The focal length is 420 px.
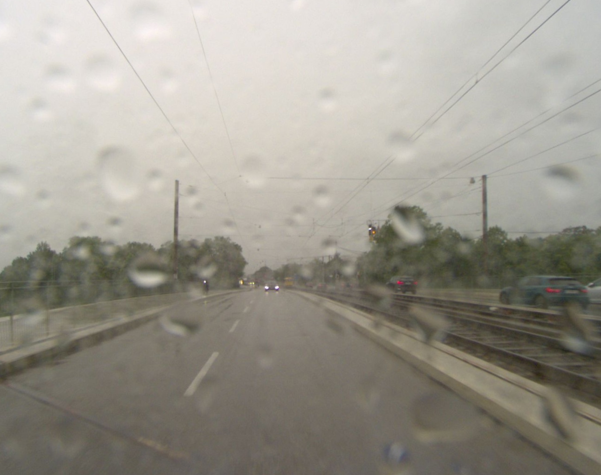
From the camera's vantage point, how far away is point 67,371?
7.21m

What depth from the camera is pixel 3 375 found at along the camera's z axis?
21.0ft

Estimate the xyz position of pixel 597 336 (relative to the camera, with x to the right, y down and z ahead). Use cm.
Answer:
(682, 232, 1020)

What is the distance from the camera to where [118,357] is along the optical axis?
8.24 meters

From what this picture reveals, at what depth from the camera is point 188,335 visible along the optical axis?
11.3 metres

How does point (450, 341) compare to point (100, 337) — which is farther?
point (100, 337)

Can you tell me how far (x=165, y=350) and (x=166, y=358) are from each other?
95 cm

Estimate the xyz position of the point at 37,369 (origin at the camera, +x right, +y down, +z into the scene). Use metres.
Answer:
(-4.87, 2.43, 7.33)

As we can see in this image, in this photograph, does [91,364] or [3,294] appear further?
[3,294]

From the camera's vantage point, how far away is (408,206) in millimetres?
76642

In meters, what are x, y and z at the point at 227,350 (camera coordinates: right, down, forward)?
(-1.59, 2.43, 8.86)

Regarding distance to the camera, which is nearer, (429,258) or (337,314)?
(337,314)

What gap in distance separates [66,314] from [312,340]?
13.2 meters

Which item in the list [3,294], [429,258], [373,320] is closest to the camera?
[373,320]

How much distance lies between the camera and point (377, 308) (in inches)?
687

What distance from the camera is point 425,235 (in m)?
72.3

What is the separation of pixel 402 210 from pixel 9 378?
7174cm

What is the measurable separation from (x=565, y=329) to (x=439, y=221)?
6720 centimetres

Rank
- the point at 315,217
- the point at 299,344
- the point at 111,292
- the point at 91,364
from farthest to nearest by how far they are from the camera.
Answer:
1. the point at 315,217
2. the point at 111,292
3. the point at 299,344
4. the point at 91,364

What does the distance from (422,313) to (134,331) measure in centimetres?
942

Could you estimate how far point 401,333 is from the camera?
940 cm

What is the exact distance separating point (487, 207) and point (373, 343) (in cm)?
3870

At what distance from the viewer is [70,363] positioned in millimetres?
7811
